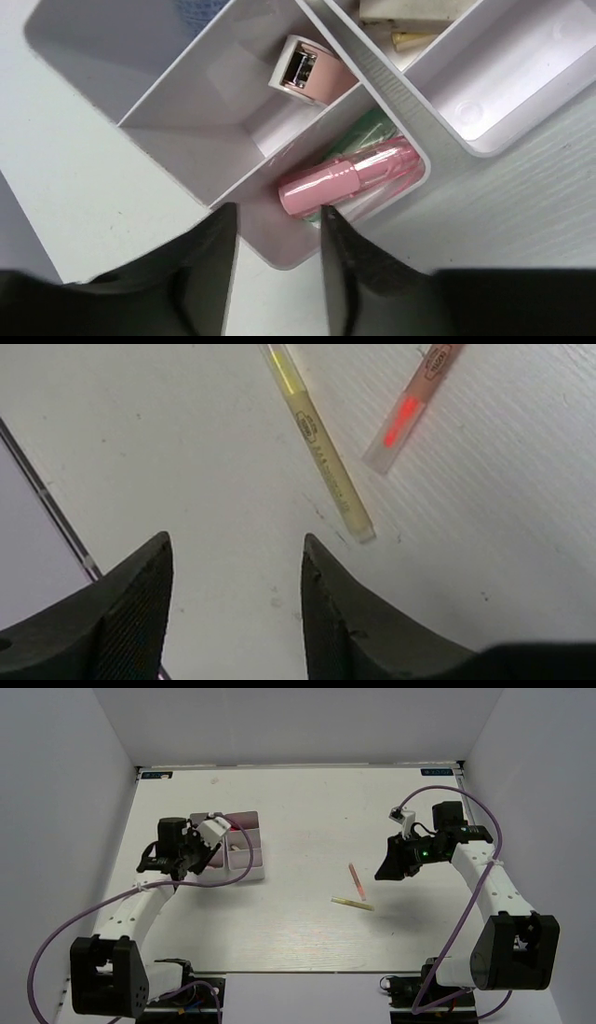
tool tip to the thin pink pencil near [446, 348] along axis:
11.9 cm
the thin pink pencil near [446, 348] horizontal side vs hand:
right
